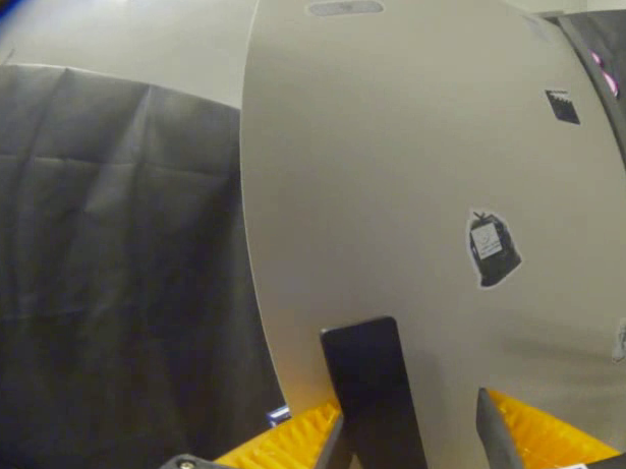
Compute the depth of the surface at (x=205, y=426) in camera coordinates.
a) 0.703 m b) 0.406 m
a) 0.703 m
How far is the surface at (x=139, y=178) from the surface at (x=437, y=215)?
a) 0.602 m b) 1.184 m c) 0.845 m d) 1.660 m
c) 0.845 m
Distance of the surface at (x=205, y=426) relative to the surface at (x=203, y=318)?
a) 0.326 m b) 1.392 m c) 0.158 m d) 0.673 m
a) 0.326 m
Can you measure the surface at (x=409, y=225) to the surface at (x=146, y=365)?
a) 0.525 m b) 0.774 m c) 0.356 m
b) 0.774 m
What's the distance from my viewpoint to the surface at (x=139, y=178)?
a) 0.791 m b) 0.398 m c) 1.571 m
a) 0.791 m
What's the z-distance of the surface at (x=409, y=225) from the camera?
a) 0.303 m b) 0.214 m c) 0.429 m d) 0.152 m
d) 0.152 m
